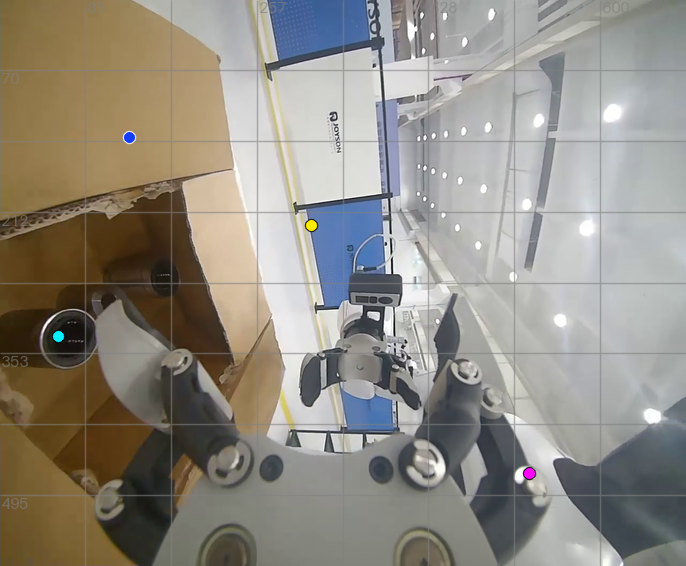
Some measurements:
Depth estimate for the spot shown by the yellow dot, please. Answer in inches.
122.8 inches

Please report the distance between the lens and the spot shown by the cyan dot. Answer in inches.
7.8 inches

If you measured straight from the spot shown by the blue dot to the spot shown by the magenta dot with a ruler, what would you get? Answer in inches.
10.3 inches

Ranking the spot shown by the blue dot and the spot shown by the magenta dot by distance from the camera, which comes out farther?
the spot shown by the blue dot

